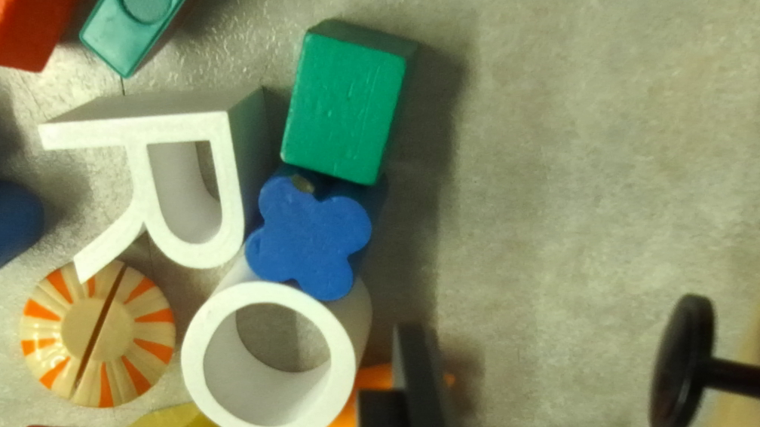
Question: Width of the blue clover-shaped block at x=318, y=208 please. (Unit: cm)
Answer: 3.5

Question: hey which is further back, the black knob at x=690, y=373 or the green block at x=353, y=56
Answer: green block

